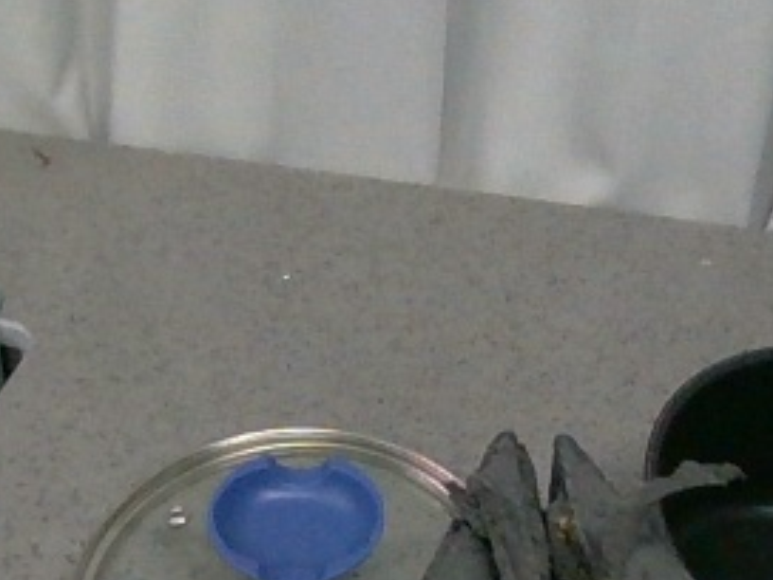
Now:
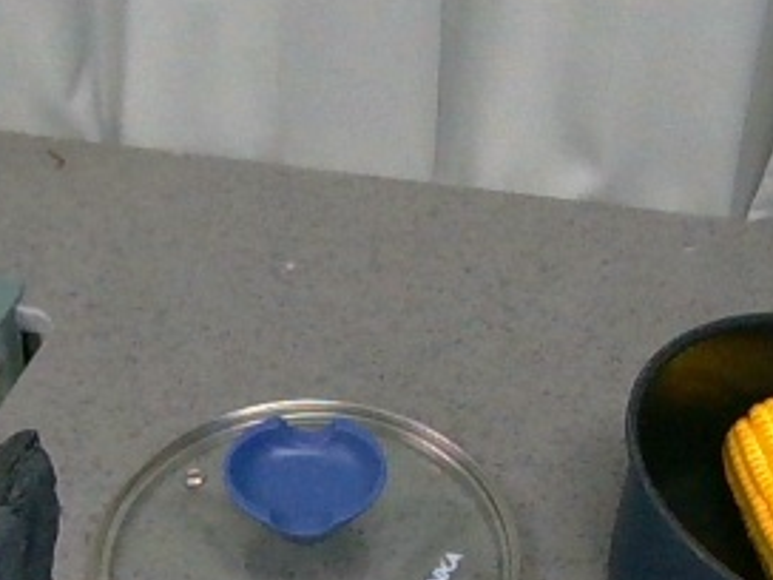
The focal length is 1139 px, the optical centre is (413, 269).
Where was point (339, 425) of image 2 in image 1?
[333, 463]
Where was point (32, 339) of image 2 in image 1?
[11, 355]
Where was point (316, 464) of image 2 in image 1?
[308, 509]
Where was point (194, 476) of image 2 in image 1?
[178, 514]
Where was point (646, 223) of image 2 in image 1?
[661, 232]
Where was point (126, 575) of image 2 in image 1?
out of view
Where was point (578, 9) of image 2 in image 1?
[592, 7]
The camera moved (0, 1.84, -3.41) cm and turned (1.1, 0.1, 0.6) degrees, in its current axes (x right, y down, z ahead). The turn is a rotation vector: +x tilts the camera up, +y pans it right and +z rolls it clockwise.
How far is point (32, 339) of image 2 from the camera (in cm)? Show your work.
In image 1: (11, 355)
Lens distortion: small
With the camera's turn undone = (11, 355) rotated by (-1.1, -0.1, -0.6) degrees = (9, 381)
Shift in y = 381 - 339 = 42 px
Pixels from centre = 381 - 269 = 112 px
Depth = (focal length × move down - pixels from centre × move ahead) / shift = (1139 × 1.84 - 112 × (-3.41)) / 42 = (2095.76 - (-381.92)) / 42 = 2477.68 / 42 = 59.0 cm
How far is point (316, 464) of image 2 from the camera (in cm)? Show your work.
In image 1: (308, 509)
Lens distortion: small
With the camera's turn undone = (308, 509) rotated by (-1.1, -0.1, -0.6) degrees = (308, 533)
Shift in y = 533 - 464 = 69 px
Pixels from centre = 533 - 269 = 264 px
Depth = (focal length × move down - pixels from centre × move ahead) / shift = (1139 × 1.84 - 264 × (-3.41)) / 69 = (2095.76 - (-900.24)) / 69 = 2996 / 69 = 43.4 cm
